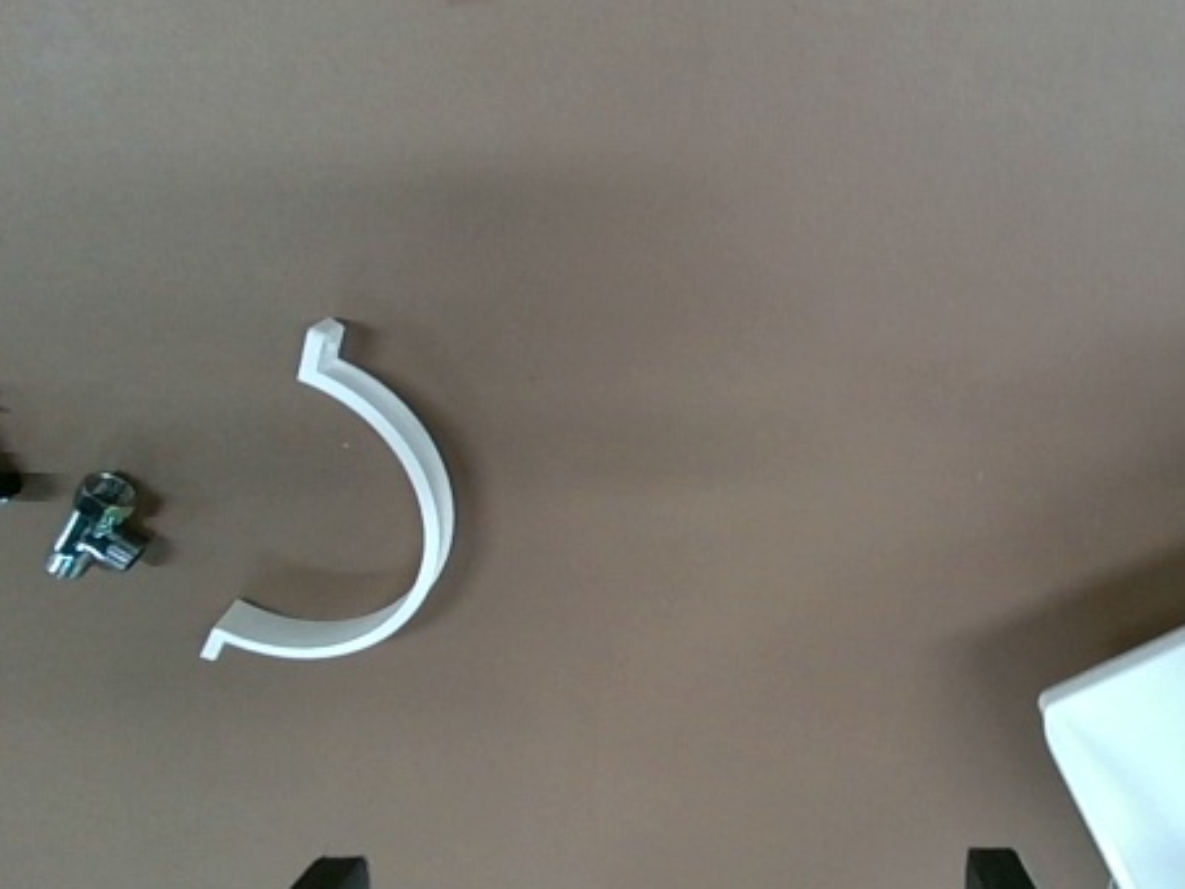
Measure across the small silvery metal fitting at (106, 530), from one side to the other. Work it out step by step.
Physical size ≈ 4.8 cm
Edge pixels: (92, 564), (128, 478)
Size in pixels = √((128 - 92)² + (564 - 478)²) = 93 px
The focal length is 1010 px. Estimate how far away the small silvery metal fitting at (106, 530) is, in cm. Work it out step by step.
Distance = focal length · physical size / size in pixels = 1010 · 4.8 / 93 = 52.1 cm
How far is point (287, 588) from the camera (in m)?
0.52
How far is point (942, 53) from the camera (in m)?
0.41
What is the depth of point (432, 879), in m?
0.60
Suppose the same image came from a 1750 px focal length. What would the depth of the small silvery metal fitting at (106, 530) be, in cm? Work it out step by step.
Distance = focal length · physical size / size in pixels = 1750 · 4.8 / 93 = 90.3 cm
